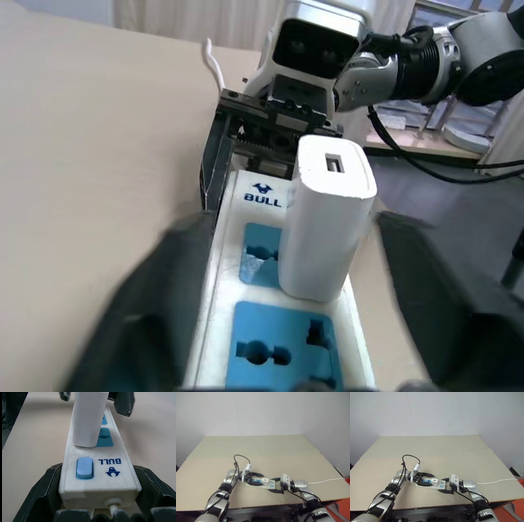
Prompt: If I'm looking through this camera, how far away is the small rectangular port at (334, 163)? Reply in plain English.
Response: Looks like 10.9 cm.

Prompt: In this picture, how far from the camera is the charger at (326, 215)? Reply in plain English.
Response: 9.6 cm or so.

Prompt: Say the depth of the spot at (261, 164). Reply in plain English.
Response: Depth: 21.2 cm.

